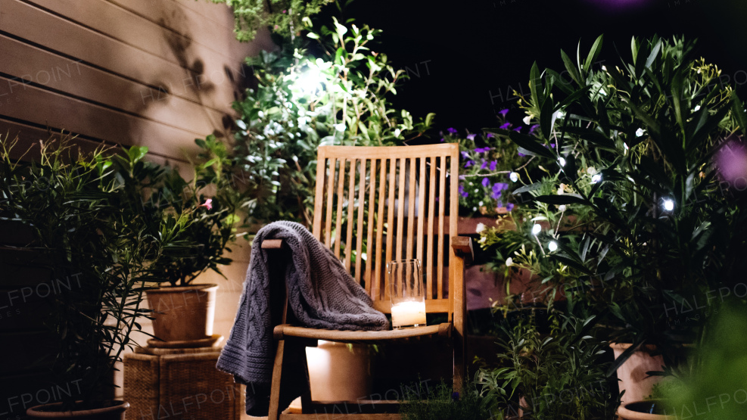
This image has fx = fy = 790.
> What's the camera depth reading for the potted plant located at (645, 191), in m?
1.86 metres
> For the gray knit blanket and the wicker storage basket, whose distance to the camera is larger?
the wicker storage basket
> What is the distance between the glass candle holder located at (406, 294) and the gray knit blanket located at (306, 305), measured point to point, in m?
0.32 metres
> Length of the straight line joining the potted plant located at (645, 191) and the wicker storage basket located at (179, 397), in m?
1.94 metres
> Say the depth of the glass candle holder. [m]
2.57 metres
